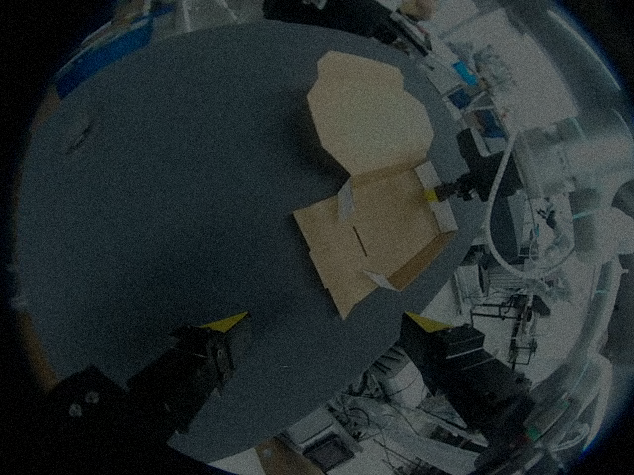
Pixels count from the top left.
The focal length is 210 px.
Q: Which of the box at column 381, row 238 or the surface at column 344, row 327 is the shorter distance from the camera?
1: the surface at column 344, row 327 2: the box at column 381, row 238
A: 1: the surface at column 344, row 327
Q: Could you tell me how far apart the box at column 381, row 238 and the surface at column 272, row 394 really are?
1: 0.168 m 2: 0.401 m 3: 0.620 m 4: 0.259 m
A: 4: 0.259 m
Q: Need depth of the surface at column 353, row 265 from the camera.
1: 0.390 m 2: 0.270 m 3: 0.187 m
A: 2: 0.270 m
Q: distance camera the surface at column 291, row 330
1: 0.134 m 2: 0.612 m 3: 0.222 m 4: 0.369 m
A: 3: 0.222 m
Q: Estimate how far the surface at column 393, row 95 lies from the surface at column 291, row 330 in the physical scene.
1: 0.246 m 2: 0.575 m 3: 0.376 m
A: 3: 0.376 m
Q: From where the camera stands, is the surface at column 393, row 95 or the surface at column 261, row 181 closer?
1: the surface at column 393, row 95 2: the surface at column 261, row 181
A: 2: the surface at column 261, row 181
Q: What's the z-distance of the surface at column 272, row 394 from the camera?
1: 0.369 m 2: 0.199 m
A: 2: 0.199 m
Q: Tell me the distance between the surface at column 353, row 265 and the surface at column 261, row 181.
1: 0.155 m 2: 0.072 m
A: 1: 0.155 m
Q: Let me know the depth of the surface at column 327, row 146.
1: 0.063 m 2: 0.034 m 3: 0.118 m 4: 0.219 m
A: 4: 0.219 m
